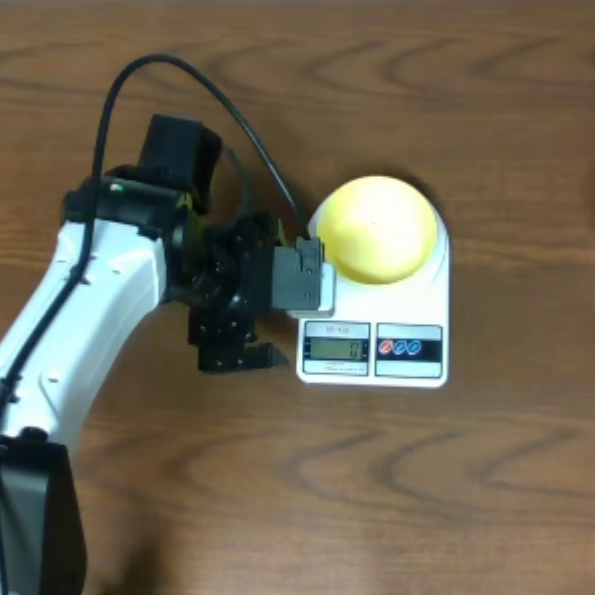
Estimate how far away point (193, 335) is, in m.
0.771
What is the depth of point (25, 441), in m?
0.447
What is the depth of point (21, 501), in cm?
43.8
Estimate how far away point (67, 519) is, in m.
0.469
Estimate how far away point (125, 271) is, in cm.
55.6
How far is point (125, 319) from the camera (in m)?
0.565
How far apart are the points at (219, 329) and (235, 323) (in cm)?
1.7
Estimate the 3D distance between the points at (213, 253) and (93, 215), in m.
0.144
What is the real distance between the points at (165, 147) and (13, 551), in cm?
33.2
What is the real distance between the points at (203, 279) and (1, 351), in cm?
23.2
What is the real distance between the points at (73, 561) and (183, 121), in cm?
33.4
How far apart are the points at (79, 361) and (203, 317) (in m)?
0.270
